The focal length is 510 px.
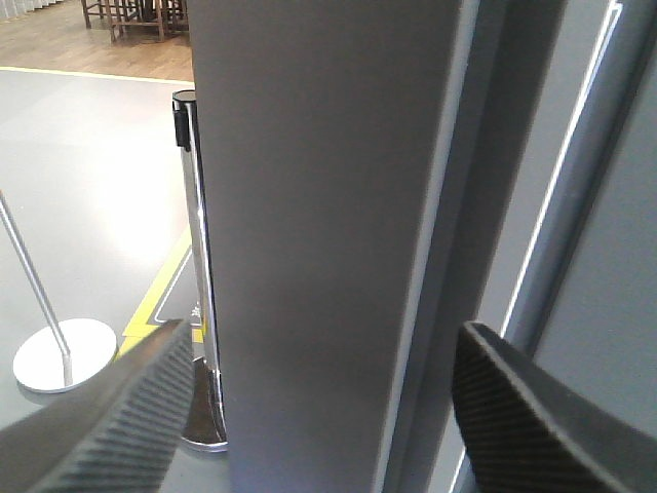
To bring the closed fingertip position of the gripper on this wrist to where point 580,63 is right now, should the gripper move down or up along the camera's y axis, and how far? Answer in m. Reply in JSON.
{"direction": "up", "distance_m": 0.094}

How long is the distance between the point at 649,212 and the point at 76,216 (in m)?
2.288

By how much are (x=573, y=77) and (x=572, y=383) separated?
7.38 inches

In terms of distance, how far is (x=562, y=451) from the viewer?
7.0 centimetres

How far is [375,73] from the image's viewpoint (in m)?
0.229

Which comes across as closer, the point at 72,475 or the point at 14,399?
the point at 72,475

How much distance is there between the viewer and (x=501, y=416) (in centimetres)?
8.7

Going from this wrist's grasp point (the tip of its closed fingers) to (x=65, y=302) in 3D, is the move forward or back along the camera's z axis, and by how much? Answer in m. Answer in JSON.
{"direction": "forward", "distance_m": 1.585}

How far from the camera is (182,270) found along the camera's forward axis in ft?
6.089

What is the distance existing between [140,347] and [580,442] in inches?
3.07

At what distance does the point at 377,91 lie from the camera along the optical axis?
9.15 inches

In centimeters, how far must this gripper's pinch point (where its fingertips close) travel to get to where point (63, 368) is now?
152.1

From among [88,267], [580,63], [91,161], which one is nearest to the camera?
[580,63]

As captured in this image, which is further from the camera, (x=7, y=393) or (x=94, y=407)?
(x=7, y=393)

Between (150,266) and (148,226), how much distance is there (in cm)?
27.9

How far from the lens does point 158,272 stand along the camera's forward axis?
1835mm

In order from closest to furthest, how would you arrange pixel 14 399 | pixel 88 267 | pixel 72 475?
pixel 72 475 < pixel 14 399 < pixel 88 267

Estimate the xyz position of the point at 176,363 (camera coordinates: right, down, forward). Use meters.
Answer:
(-0.029, 0.025, 0.096)

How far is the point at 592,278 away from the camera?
0.837 feet

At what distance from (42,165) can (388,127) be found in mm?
2784

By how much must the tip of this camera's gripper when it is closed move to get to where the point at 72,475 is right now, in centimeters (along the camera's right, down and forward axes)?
(-3.1, -0.1, -6.0)

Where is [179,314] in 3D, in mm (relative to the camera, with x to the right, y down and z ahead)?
(-487, 281, 1657)

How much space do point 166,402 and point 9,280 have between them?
2033mm

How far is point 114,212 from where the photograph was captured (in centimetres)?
220.5

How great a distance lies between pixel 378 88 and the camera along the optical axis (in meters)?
0.231

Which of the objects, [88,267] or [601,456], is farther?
[88,267]

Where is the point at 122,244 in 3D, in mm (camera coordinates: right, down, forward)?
(-806, 63, 1994)
